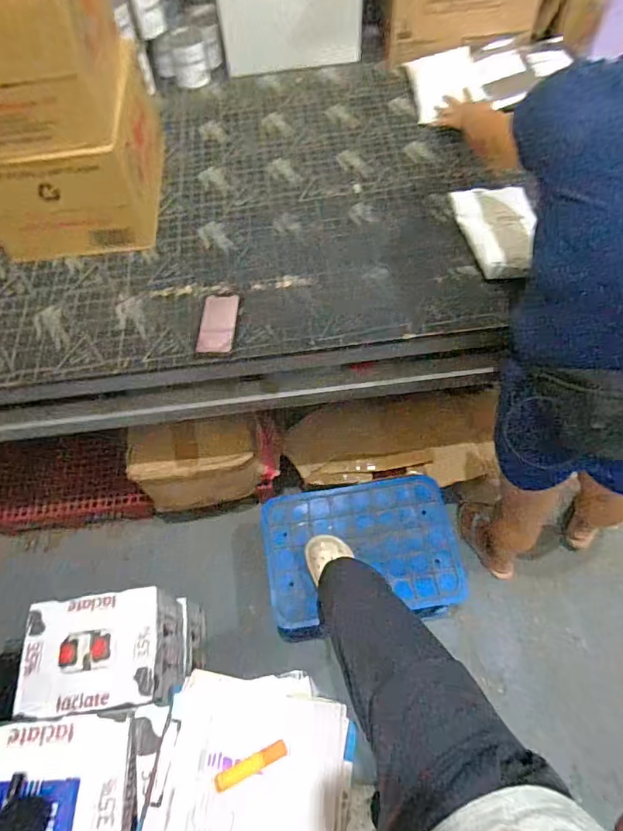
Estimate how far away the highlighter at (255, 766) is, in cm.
75.0
